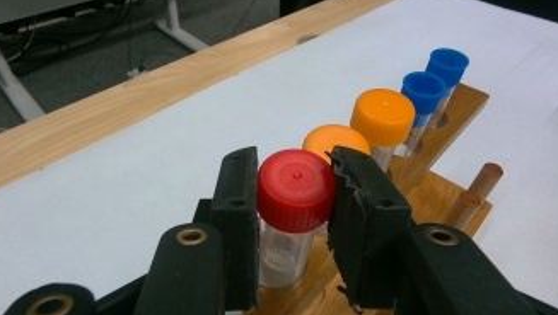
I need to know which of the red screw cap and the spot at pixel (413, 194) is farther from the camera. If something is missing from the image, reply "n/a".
the spot at pixel (413, 194)
